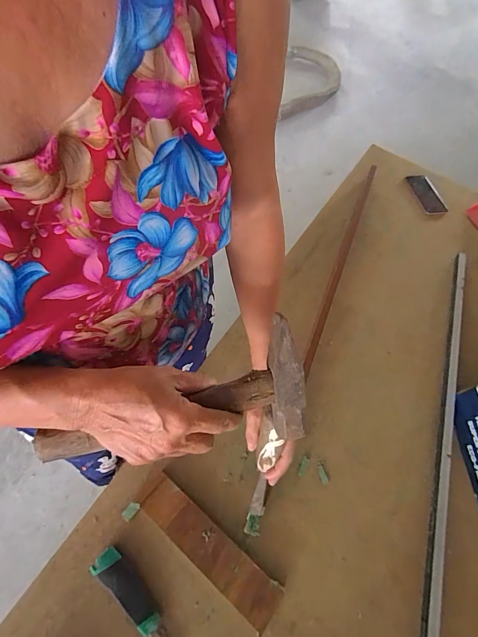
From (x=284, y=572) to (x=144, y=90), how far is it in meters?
0.632

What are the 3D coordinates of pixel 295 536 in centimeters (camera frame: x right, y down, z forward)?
(9.3, 35.2, 55.6)

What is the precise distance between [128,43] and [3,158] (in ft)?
0.280

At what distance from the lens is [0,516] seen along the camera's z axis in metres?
1.001

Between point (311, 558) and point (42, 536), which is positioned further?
point (42, 536)

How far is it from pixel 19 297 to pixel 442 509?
0.663 metres

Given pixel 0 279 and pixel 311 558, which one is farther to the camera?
pixel 311 558

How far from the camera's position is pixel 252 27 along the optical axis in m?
0.211

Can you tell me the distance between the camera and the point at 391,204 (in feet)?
3.027

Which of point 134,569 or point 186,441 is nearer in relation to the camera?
point 186,441

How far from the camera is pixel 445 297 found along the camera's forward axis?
786 mm

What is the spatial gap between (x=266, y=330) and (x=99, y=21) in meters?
0.341

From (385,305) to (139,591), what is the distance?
70.4 centimetres

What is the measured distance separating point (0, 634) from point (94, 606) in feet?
0.388

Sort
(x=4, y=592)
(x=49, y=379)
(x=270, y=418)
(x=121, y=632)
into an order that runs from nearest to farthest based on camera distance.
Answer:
(x=49, y=379) < (x=270, y=418) < (x=121, y=632) < (x=4, y=592)

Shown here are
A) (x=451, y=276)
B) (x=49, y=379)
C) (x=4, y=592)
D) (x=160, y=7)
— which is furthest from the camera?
(x=4, y=592)

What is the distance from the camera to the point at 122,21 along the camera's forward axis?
159mm

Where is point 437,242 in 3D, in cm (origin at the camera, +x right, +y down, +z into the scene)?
(53.5, -20.5, 87.4)

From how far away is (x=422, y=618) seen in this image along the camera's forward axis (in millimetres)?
485

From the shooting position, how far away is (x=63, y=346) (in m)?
0.293

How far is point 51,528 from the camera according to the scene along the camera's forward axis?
99.0cm

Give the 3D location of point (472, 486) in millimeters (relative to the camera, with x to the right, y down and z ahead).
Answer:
(417, 297, 592)

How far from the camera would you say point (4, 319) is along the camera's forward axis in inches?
8.11
